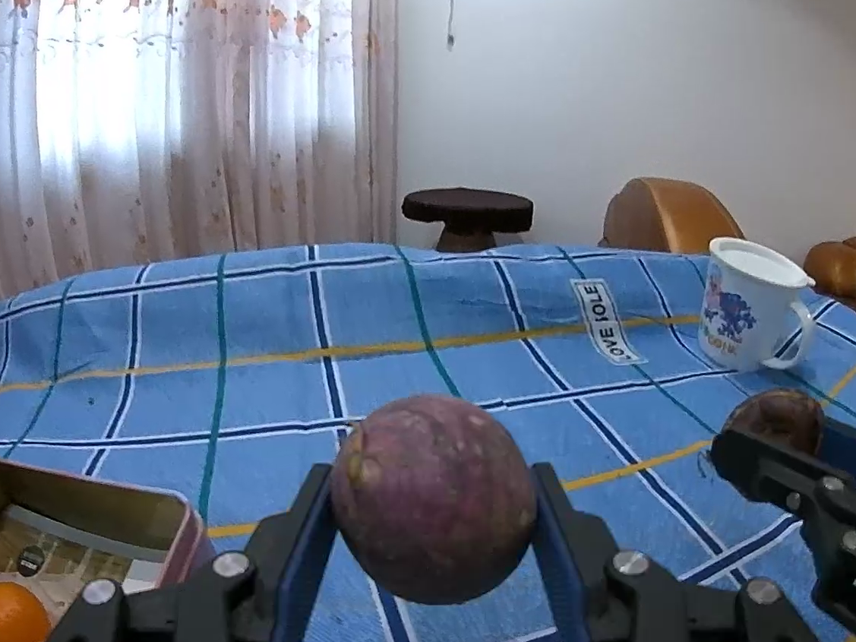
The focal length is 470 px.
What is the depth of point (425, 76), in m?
2.186
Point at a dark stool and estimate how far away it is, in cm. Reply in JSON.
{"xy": [472, 216], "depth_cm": 195.8}
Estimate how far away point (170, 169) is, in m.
1.097
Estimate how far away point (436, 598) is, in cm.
9.3
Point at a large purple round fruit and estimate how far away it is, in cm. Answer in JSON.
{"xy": [434, 501], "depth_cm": 8.5}
